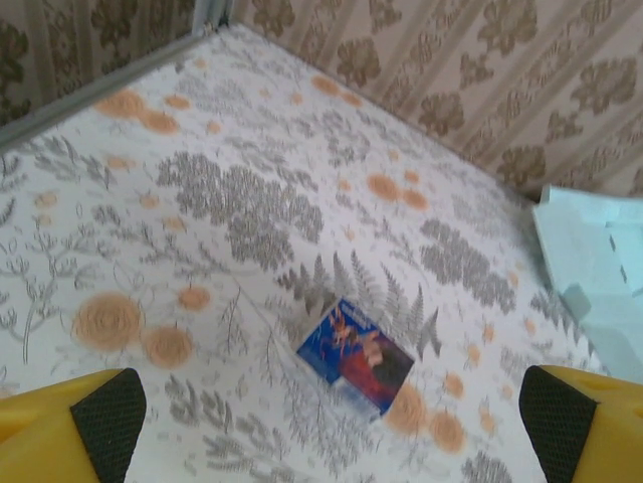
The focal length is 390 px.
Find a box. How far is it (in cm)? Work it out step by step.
Position in the image: (347, 349)
Opposite edges: (318, 323), (395, 396)
Size in the image = √((395 − 318)² + (396 − 323)²) = 106 px
True size ≈ 7.2 cm
Distance from the camera = focal length × true size / size in the image = 390 × 7.2 / 106 = 26.5 cm
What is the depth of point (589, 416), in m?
0.071
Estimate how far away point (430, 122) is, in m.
0.578
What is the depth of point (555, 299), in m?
0.450
